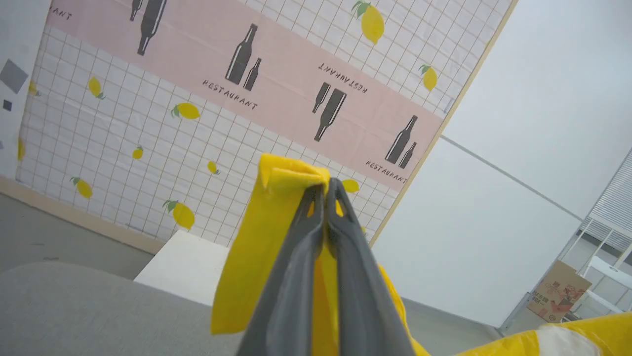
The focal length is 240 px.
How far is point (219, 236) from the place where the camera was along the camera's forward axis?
2.860ft

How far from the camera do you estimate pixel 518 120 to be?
41.45 inches

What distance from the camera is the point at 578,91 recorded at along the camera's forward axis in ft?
3.41

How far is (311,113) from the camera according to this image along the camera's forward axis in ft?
2.56

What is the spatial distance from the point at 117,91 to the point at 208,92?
10.63 inches

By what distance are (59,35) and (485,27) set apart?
1.29 meters

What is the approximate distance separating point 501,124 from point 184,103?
1.27m

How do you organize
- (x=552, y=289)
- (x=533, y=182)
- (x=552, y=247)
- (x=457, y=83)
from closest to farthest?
(x=457, y=83) < (x=533, y=182) < (x=552, y=247) < (x=552, y=289)

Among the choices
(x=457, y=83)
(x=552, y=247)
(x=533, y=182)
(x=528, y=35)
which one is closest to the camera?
(x=457, y=83)

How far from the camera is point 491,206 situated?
116.3cm

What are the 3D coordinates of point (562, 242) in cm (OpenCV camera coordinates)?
(138.3, 41.5, 127.8)

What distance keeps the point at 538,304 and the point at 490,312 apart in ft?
4.30

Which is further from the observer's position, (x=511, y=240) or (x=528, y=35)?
(x=511, y=240)

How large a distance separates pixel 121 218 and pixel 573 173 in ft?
6.62

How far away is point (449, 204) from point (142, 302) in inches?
46.99

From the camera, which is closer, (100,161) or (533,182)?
(100,161)

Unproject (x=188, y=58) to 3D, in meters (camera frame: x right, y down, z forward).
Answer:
(-0.370, -0.324, 0.698)

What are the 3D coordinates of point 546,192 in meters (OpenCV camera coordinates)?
(1.171, 0.122, 1.173)

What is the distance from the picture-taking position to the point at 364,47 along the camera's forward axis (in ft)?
2.42

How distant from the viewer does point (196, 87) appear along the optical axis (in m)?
0.72

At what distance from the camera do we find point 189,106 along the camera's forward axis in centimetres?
73.6

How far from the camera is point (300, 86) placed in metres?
0.75

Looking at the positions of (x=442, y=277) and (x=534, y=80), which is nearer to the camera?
(x=534, y=80)
